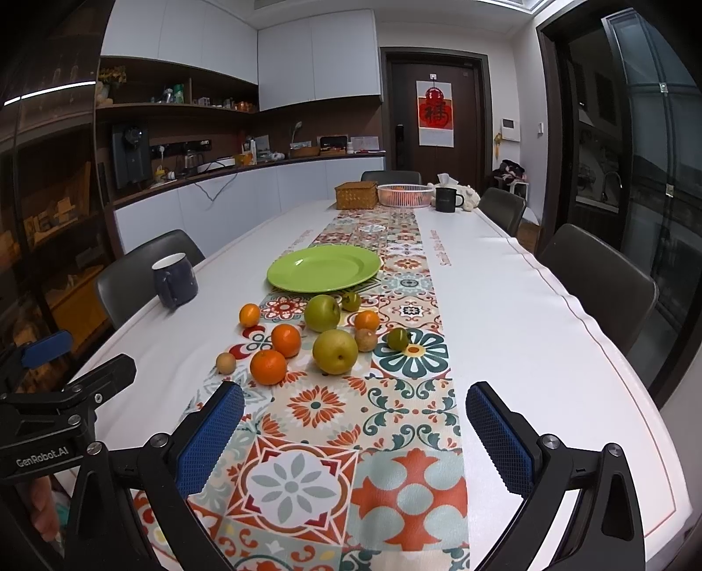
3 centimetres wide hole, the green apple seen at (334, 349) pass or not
no
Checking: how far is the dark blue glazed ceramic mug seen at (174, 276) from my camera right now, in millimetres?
Approximately 425 millimetres.
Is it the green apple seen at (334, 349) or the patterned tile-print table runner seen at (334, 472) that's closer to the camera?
The patterned tile-print table runner is closer to the camera.
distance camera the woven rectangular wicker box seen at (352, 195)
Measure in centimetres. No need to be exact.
The depth is 105 centimetres.
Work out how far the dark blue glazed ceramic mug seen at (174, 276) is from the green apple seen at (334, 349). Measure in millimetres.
Around 364 millimetres, point to point.
